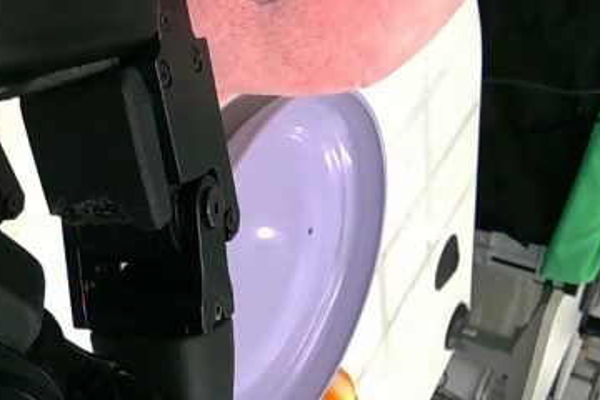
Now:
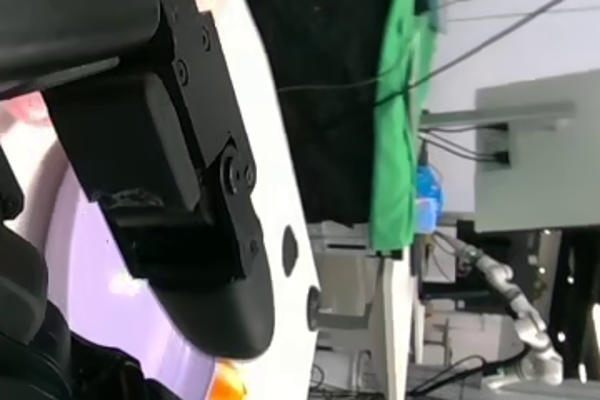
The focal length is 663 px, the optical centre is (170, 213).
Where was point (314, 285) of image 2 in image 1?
[464, 302]
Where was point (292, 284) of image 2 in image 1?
[440, 298]
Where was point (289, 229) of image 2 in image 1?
[453, 238]
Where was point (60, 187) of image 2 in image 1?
hidden
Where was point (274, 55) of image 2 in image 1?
[488, 39]
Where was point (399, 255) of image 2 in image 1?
[572, 290]
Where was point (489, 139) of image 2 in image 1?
out of view
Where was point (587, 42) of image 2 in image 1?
out of view
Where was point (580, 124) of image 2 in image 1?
out of view
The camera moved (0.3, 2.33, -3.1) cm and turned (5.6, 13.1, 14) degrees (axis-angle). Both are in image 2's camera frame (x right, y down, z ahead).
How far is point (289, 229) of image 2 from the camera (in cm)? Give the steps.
Match in image 1: (453, 238)
Lens distortion: small
Corrected for the turn = (453, 238) rotated by (-5.6, -13.1, -14) degrees = (294, 252)
Parallax in y = 252 - 229 = 23 px
Pixels from centre = 252 - 213 = 39 px
Depth = (focal length · move down - pixels from centre · move ahead) / parallax = (663 · 2.33 - 39 · (-3.1)) / 23 = (1544.79 - (-120.9)) / 23 = 1665.69 / 23 = 72.4 cm
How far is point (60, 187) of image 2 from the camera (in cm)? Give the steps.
Match in image 1: hidden, so can't triangulate
Depth ≈ 30.1 cm
